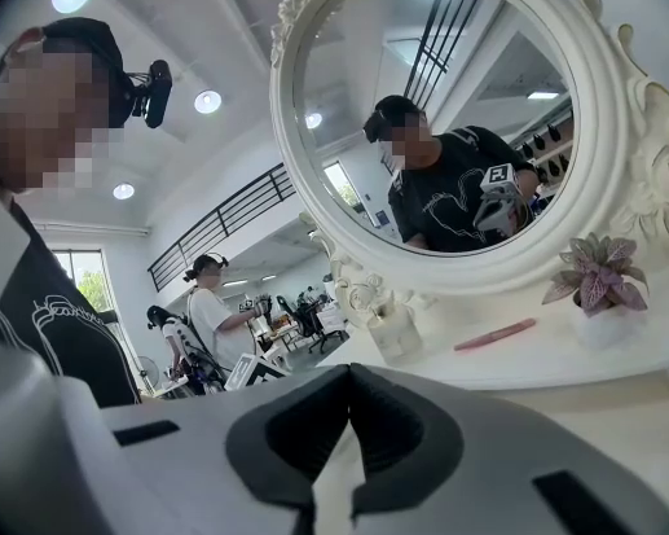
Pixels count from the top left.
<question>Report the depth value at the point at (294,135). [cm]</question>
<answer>38.2 cm.</answer>
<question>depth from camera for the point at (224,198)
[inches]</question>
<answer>157.3 in.</answer>
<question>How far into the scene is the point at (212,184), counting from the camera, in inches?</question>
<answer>158.6 in.</answer>
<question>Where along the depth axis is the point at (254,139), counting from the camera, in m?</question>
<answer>3.847 m.</answer>
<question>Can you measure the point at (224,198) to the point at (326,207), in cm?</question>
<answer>460.4 cm.</answer>
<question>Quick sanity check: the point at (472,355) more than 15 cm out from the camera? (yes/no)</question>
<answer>Yes.</answer>
